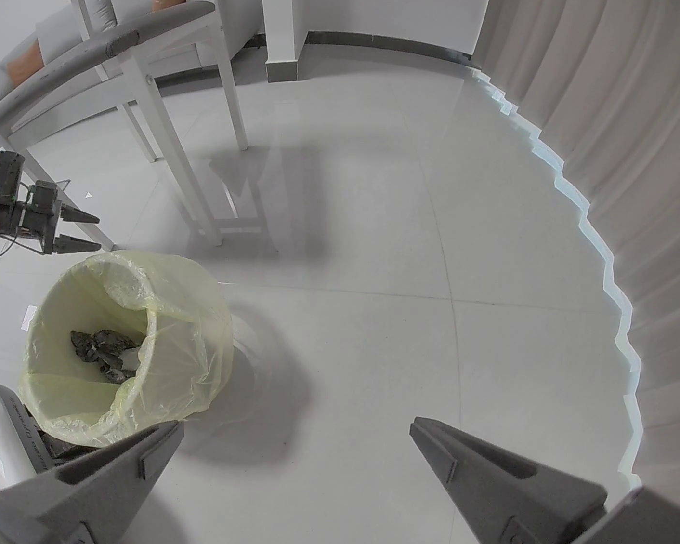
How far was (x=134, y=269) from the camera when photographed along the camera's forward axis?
22.8 cm

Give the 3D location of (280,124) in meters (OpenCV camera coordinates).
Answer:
(-0.192, -0.524, 0.802)

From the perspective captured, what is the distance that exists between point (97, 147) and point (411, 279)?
4.474ft

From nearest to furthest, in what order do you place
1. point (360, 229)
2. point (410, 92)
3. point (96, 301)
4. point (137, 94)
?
point (137, 94)
point (96, 301)
point (360, 229)
point (410, 92)

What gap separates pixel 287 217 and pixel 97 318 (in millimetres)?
449

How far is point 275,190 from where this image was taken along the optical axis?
2.069 feet

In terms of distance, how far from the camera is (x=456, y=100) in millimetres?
1074

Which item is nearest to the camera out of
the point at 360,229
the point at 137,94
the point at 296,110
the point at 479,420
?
the point at 137,94

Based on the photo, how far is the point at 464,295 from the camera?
21.11 inches

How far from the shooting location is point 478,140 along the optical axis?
0.89 meters

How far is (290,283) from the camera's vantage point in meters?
0.50

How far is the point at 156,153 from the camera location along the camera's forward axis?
27.70 inches

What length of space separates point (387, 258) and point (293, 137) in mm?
517

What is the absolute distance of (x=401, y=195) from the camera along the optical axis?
2.180 ft

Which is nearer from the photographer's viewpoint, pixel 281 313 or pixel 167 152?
pixel 167 152

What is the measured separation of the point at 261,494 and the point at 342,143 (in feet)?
2.98

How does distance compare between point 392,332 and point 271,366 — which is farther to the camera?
point 392,332

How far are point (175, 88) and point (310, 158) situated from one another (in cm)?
106.3

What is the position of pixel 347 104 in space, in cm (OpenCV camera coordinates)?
(5.0, -66.3, 91.1)

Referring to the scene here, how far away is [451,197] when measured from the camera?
68.9 cm

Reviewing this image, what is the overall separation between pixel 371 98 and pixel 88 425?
4.146 ft

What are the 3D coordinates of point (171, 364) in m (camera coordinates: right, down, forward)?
(-0.170, 0.093, 0.207)

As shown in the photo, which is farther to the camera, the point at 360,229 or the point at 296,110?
the point at 296,110
